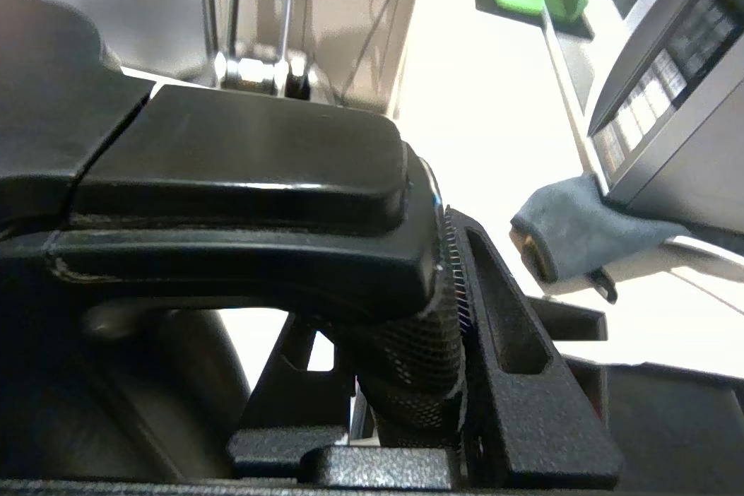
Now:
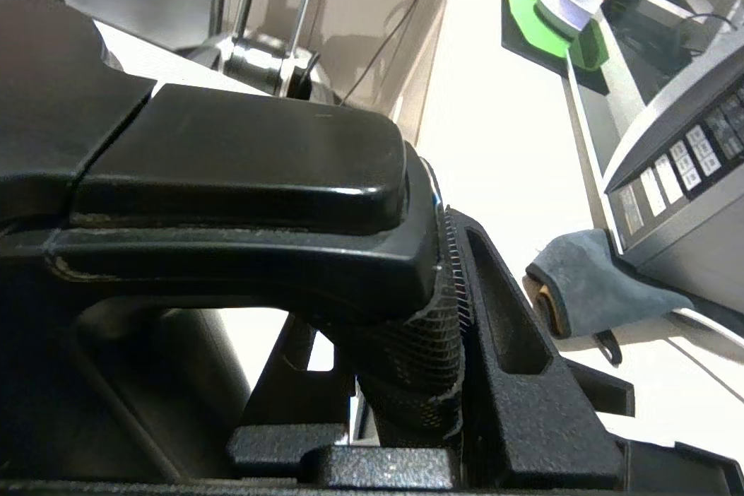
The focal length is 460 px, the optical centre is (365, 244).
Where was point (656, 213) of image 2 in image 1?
[633, 145]
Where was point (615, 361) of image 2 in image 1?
[610, 298]
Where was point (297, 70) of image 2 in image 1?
[292, 76]
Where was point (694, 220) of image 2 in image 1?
[671, 145]
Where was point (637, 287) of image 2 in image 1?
[625, 222]
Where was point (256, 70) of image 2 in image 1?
[251, 84]
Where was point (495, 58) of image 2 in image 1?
[473, 22]
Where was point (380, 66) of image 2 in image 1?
[375, 55]
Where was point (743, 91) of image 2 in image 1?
[701, 4]
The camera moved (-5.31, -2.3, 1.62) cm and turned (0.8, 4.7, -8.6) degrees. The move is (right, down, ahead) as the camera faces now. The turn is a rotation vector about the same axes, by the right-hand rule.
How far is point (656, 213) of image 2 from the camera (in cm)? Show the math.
Match in image 1: (633, 145)
Lens distortion: small
Without the rotation = (633, 145) rotated by (-0.8, -4.7, 8.6) degrees = (595, 192)
Disparity in x = 595 - 656 = -61 px
Pixels from centre = 595 - 365 = 230 px
Depth = (focal length × move right - pixels from centre × move ahead) / disparity = (460 × (-5.31) - 230 × 1.62) / (-61) = (-2442.6 - 372.6) / (-61) = -2815.2 / (-61) = 46.2 cm
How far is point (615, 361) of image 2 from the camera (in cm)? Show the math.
Match in image 1: (610, 298)
Lens distortion: small
Without the rotation = (610, 298) rotated by (-0.8, -4.7, 8.6) degrees = (553, 334)
Disparity in x = 553 - 615 = -62 px
Pixels from centre = 553 - 365 = 188 px
Depth = (focal length × move right - pixels from centre × move ahead) / disparity = (460 × (-5.31) - 188 × 1.62) / (-62) = (-2442.6 - 304.56) / (-62) = -2747.16 / (-62) = 44.3 cm
